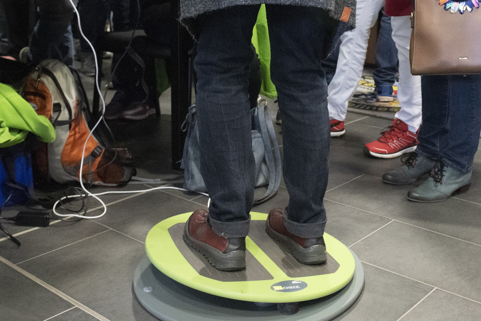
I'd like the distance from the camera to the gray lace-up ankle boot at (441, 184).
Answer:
about 275 cm
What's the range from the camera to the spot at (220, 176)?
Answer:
about 202 cm
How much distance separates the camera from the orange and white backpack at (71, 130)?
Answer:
about 273 cm
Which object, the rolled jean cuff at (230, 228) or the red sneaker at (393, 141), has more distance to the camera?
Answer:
the red sneaker
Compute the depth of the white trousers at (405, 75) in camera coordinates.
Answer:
about 311 cm
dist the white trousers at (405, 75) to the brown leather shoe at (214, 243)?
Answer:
about 136 cm
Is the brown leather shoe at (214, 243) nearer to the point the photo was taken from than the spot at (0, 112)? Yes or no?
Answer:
yes
